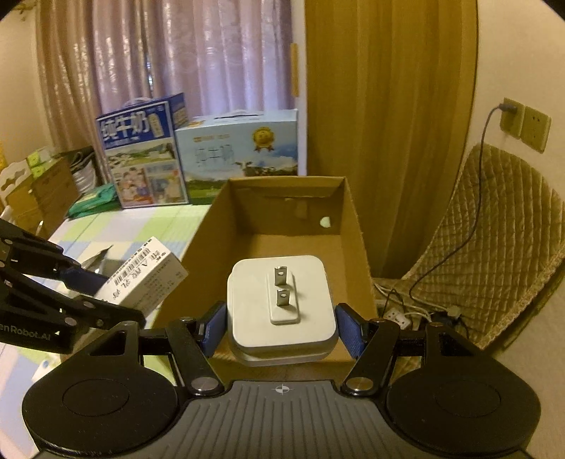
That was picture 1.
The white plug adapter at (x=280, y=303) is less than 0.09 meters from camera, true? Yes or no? No.
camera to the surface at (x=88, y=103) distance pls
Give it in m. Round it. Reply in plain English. Along the camera's viewing axis, the surface at (x=88, y=103) is 1.17 meters out.
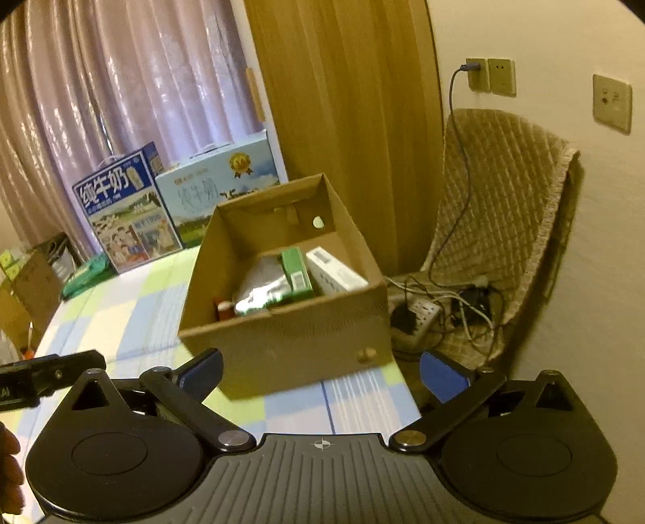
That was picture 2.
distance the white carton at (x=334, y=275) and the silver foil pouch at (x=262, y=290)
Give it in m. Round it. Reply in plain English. The straight-line distance between the white carton at (x=334, y=275) and the silver foil pouch at (x=262, y=290) is 0.10 meters.
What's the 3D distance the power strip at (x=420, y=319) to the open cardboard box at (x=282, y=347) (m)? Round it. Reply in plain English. The segment joining the power strip at (x=420, y=319) and the open cardboard box at (x=282, y=347) has a length of 0.56 meters.
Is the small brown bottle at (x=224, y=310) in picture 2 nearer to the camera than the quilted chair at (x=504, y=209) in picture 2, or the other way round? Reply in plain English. Out of the quilted chair at (x=504, y=209) in picture 2 and the small brown bottle at (x=224, y=310) in picture 2, closest to the camera is the small brown bottle.
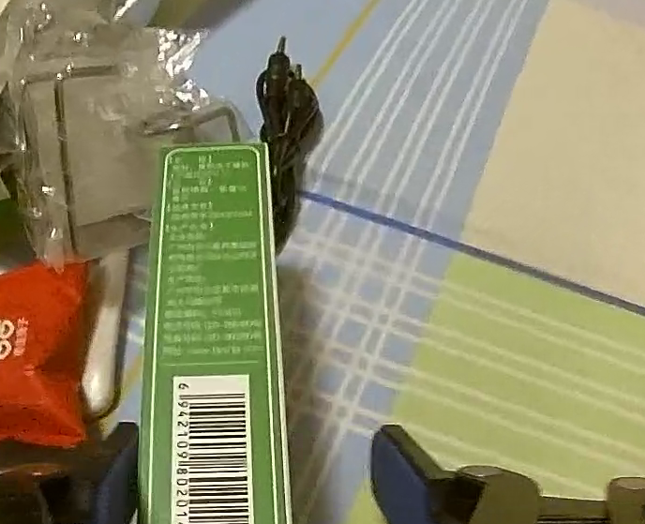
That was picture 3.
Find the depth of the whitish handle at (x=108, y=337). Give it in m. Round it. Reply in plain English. The photo places the whitish handle at (x=108, y=337) at a depth of 0.21 meters.
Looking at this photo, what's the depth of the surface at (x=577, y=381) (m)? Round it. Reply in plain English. The distance from the camera to the surface at (x=577, y=381) is 0.21 meters.
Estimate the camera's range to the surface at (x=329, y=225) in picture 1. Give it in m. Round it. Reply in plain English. The camera depth at the surface at (x=329, y=225) in picture 1 is 0.51 meters.
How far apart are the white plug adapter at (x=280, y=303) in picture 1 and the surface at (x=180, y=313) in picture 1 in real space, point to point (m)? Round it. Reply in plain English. The white plug adapter at (x=280, y=303) in picture 1 and the surface at (x=180, y=313) in picture 1 are 0.21 meters apart.
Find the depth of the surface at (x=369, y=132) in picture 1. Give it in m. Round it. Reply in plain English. The depth of the surface at (x=369, y=132) in picture 1 is 0.64 meters.
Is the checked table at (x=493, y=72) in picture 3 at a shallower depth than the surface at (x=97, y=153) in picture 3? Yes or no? No.
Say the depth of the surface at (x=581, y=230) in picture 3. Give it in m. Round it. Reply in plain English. From where the picture was taken, the surface at (x=581, y=230) in picture 3 is about 0.24 meters away.
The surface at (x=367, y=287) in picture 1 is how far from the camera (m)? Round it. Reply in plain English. The depth of the surface at (x=367, y=287) in picture 1 is 0.26 meters.
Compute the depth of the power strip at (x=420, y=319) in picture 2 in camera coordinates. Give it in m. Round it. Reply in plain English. From the lens, the power strip at (x=420, y=319) in picture 2 is about 0.77 meters away.
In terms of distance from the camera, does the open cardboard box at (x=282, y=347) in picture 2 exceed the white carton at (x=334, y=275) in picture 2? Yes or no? No.
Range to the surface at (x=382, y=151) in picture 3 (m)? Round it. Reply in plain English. The surface at (x=382, y=151) in picture 3 sits 0.26 meters from the camera.
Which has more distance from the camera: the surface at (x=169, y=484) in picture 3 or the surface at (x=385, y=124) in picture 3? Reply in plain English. Of the pair the surface at (x=385, y=124) in picture 3 and the surface at (x=169, y=484) in picture 3, the one farther out is the surface at (x=385, y=124) in picture 3.
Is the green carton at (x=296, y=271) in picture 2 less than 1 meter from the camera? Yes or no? Yes.
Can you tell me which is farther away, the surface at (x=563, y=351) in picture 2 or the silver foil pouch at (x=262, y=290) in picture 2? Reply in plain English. Ranking the surface at (x=563, y=351) in picture 2 and the silver foil pouch at (x=262, y=290) in picture 2 by depth, the farther comes out as the surface at (x=563, y=351) in picture 2.
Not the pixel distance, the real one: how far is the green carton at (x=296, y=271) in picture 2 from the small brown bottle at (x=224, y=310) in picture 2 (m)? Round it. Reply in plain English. Straight-line distance, the green carton at (x=296, y=271) in picture 2 to the small brown bottle at (x=224, y=310) in picture 2: 0.12 meters.
